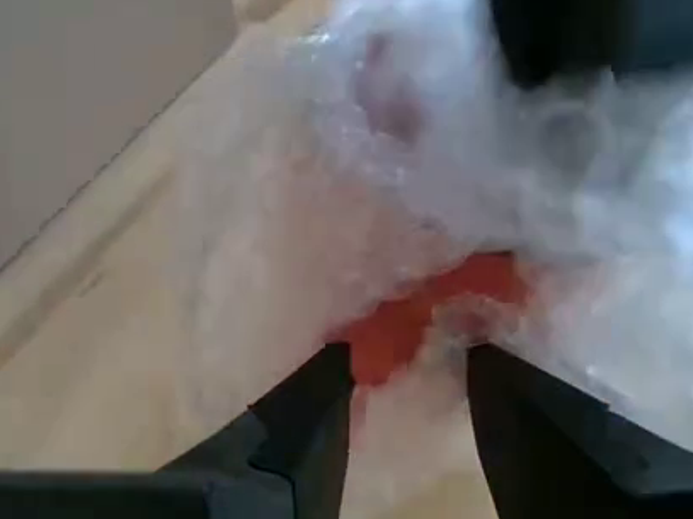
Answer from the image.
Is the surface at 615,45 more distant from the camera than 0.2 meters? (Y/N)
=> N
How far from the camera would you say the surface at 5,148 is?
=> Looks like 0.251 meters.
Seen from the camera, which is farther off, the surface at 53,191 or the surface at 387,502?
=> The more distant is the surface at 53,191.
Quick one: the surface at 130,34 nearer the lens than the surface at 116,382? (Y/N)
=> N
